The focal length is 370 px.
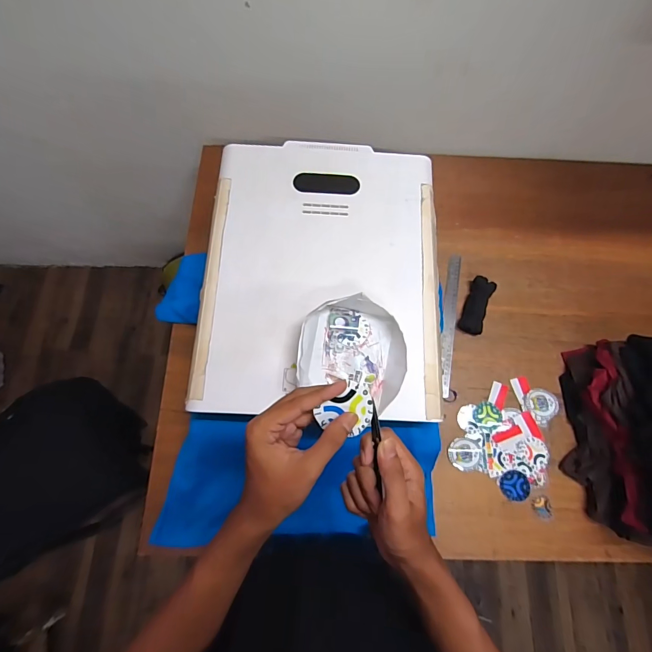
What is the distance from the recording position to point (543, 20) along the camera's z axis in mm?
875

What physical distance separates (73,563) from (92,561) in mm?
105

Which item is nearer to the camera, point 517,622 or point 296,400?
point 296,400

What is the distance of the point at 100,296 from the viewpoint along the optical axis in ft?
5.42

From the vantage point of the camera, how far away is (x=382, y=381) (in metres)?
0.58

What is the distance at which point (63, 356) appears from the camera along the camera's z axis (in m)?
1.57

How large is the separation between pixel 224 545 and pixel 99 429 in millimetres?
924

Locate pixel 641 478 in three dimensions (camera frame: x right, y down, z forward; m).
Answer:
(0.522, 0.253, 0.614)

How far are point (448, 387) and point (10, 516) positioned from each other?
1095 mm

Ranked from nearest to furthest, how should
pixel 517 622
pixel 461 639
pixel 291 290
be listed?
pixel 461 639
pixel 291 290
pixel 517 622

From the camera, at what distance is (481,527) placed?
2.238 ft

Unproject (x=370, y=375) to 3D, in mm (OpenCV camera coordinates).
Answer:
(70, 77, 581)

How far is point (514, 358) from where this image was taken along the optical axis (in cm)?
78.1

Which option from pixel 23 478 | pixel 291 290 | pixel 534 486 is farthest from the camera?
pixel 23 478

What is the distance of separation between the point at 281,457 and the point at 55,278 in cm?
176.1

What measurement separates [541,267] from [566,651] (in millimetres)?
1386

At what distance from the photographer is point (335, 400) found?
35.4 centimetres

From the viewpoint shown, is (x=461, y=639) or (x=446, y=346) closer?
(x=461, y=639)

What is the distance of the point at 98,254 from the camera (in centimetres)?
165.6

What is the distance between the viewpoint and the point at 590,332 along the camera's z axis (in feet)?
2.60

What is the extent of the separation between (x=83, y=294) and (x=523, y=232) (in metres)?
1.71

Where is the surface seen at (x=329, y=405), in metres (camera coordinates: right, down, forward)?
(0.003, 0.077, 0.359)

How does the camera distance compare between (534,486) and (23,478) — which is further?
(23,478)
